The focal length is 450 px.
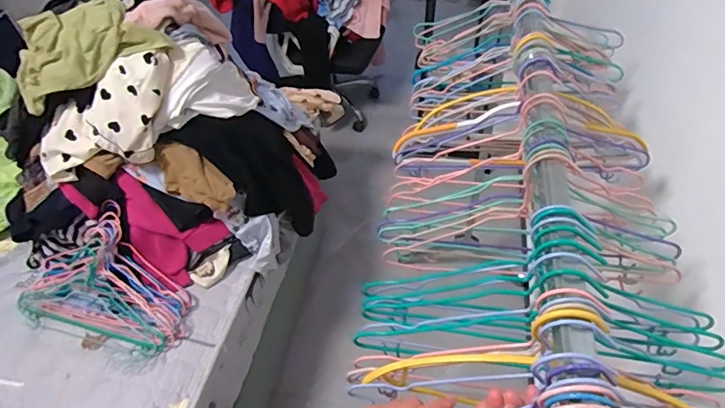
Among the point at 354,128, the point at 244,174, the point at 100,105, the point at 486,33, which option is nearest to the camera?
the point at 486,33

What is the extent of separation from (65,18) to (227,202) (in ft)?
1.895

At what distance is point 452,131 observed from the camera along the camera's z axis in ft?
2.461

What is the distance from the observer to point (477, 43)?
953mm

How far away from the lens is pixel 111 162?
107.9 cm

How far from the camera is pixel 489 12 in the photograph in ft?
3.101

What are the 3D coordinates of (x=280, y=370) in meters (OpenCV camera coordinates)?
(-0.274, 0.558, 1.511)

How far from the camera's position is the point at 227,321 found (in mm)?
1099

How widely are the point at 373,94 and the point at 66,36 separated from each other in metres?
1.737

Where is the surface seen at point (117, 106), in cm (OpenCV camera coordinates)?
(-55.4, -22.1, 101.7)

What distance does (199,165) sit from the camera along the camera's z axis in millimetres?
1107

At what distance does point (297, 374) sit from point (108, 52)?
1069 mm

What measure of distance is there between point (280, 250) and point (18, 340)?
0.676 m

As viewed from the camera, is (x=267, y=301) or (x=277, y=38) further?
(x=277, y=38)

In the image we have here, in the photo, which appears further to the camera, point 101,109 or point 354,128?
point 354,128

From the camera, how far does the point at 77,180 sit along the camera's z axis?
108.3 cm

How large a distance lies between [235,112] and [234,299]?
469 mm

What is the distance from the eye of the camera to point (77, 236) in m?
1.191

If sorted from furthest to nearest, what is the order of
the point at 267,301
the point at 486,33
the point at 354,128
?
the point at 354,128, the point at 267,301, the point at 486,33

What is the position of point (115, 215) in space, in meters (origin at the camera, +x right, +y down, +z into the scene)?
(-0.609, 0.028, 1.111)

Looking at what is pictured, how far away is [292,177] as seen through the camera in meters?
1.271

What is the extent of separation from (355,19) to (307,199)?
1.249m

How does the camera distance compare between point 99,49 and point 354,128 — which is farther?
point 354,128
